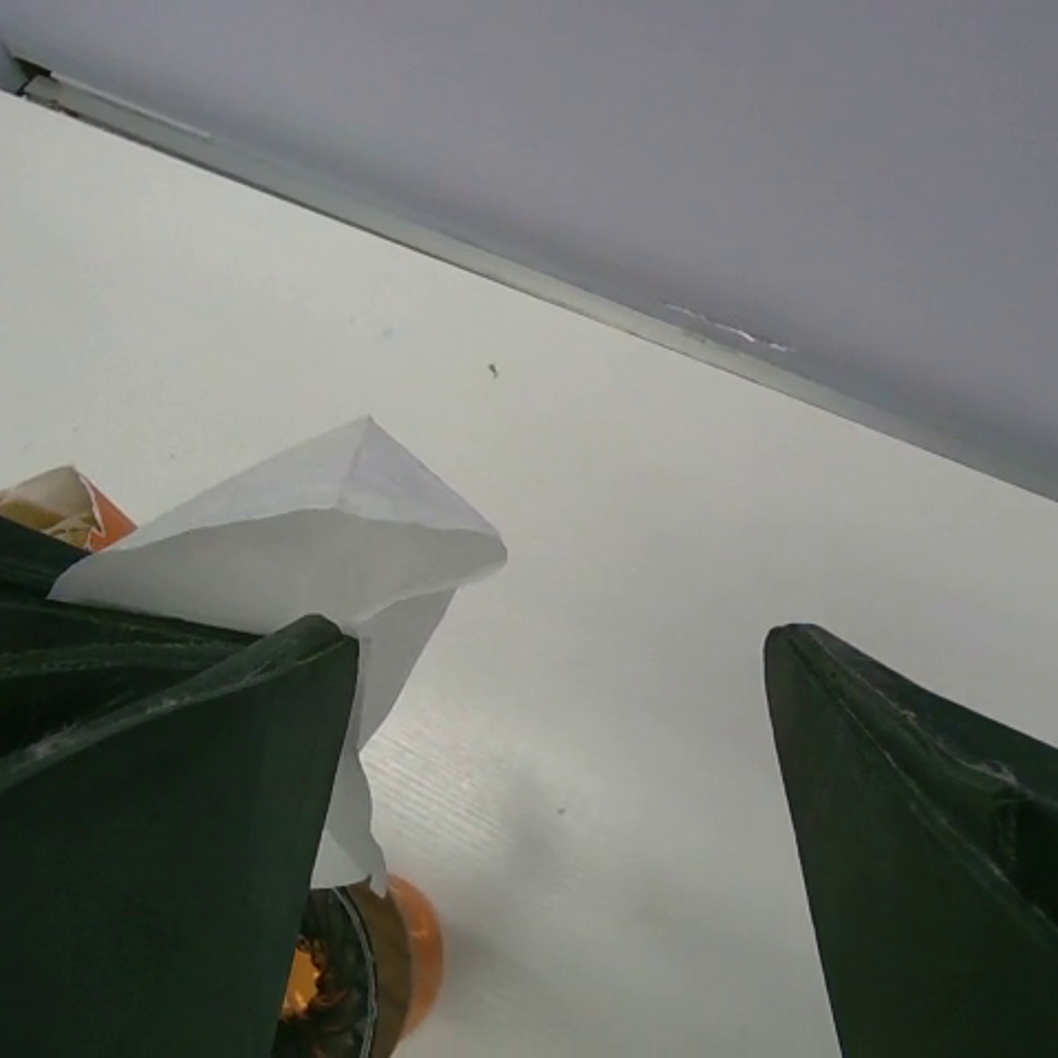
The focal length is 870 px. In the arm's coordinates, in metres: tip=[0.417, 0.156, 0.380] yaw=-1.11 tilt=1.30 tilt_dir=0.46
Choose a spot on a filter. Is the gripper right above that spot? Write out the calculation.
Filter: pixel (314, 530)
Where the gripper would land: (569, 830)
Offset right in the picture ≈ -0.035 m
Offset up in the picture ≈ 0.008 m
Picture right, in the arm's axes = (cos(yaw), sin(yaw)) = (cos(-1.11), sin(-1.11)) = (0.445, -0.896)
Picture up, in the arm's axes = (-sin(yaw), cos(yaw)) = (0.896, 0.445)
Move = offset right × picture right + offset up × picture up = -0.035 × (0.445, -0.896) + 0.008 × (0.896, 0.445) = (-0.008, 0.035) m
Goal = tip + move = (0.417, 0.156) + (-0.008, 0.035) = (0.409, 0.191) m
Length of the move = √((-0.008)² + 0.035²) = 0.036 m
Lined up (within 0.02 m)? 0.036 ≥ 0.02, so no
